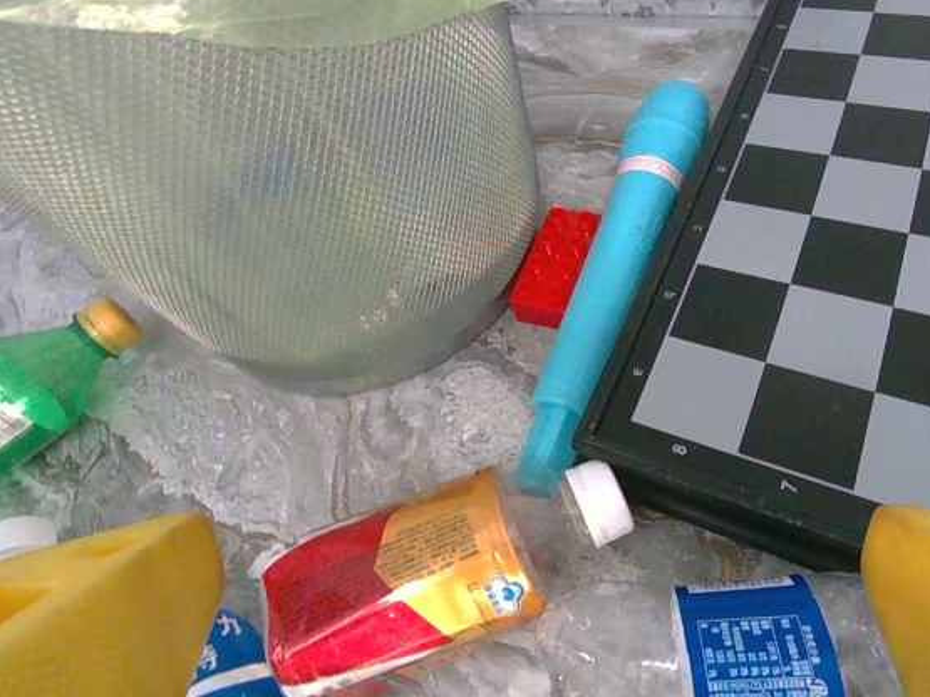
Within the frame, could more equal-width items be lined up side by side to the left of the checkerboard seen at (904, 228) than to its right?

yes

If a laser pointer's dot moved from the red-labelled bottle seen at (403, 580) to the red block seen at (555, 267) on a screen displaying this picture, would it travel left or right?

right

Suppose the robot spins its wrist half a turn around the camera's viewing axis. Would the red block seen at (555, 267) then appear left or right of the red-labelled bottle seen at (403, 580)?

left

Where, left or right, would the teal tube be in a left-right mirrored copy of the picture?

left

